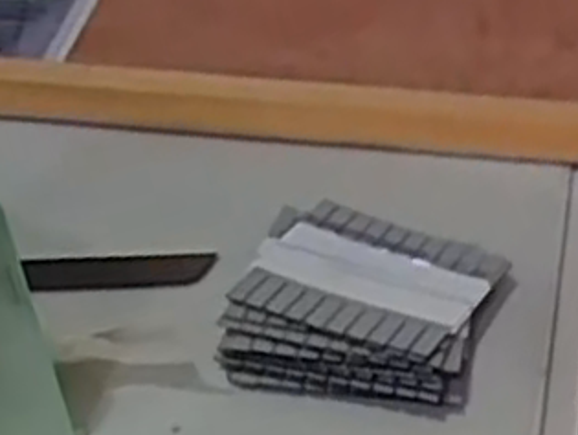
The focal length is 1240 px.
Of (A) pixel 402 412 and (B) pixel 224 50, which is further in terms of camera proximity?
(B) pixel 224 50

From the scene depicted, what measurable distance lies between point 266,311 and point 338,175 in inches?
5.49

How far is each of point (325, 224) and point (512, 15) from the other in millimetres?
212

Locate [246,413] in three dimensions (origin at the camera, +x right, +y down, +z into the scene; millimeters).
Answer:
(-14, 67, 421)

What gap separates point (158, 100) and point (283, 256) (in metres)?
0.122

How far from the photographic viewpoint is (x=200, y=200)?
566mm

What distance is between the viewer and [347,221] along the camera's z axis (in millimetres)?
484

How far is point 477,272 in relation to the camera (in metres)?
0.459

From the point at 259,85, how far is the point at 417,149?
0.075 m

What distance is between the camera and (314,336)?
1.394 ft

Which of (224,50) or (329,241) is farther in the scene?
(224,50)

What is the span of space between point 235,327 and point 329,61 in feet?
0.645

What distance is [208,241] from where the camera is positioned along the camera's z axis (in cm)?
57.4

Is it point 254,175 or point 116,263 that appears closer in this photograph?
point 116,263

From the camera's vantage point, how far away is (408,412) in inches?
16.39

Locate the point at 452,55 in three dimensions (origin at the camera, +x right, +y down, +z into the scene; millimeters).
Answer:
(78, -77, 595)

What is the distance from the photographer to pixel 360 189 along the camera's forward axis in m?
0.565

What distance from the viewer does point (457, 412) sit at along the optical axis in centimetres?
41.7

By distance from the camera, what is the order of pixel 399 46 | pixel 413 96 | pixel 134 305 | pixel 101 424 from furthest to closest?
pixel 399 46 → pixel 413 96 → pixel 134 305 → pixel 101 424

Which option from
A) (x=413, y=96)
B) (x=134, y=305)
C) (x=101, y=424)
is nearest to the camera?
(x=101, y=424)

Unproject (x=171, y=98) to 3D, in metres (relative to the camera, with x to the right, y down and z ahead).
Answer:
(-0.052, -0.053, 0.550)

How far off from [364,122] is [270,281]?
11.0 centimetres

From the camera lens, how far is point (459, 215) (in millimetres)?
565
